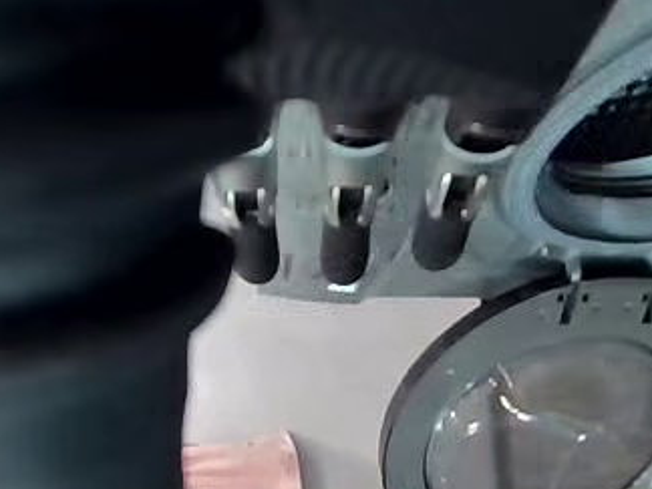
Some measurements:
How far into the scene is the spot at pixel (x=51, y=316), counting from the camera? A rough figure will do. 14cm
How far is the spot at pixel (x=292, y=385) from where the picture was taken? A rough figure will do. 179cm
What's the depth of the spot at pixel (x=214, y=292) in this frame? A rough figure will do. 18cm
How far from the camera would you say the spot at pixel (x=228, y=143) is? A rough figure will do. 15cm
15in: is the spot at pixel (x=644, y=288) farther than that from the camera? Yes
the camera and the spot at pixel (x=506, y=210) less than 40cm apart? No
